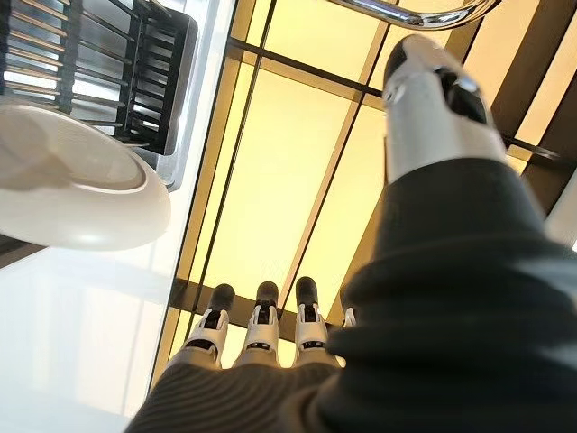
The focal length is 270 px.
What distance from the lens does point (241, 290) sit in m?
0.731

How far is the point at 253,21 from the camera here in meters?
0.511

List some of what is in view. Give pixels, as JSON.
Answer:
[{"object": "plate", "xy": [73, 189]}]

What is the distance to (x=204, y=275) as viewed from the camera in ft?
2.371
